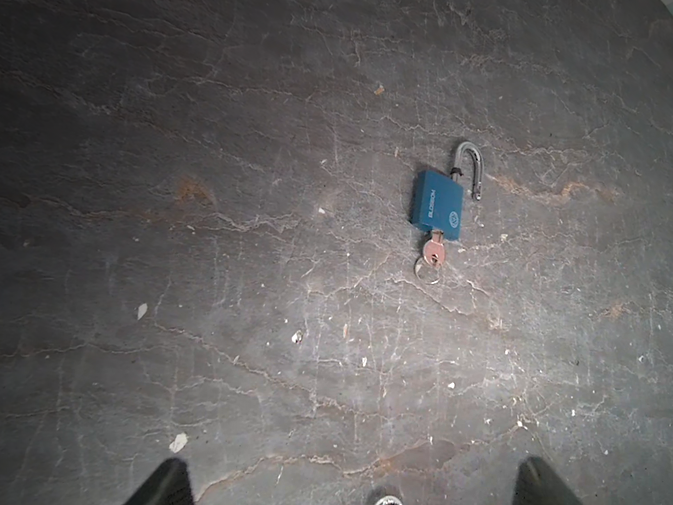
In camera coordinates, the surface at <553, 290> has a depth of 38 cm.
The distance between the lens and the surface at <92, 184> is 21 cm.
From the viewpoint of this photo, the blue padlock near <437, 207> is 30 cm away.
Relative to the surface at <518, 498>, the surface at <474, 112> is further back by 25 cm.
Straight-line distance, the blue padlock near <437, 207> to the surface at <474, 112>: 10 cm.
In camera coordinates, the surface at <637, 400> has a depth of 42 cm.
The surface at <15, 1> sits 20 cm from the camera.
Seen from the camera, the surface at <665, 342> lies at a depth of 46 cm.
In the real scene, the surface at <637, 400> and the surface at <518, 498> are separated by 41 cm, point to point.
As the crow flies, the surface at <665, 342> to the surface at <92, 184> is 51 cm.
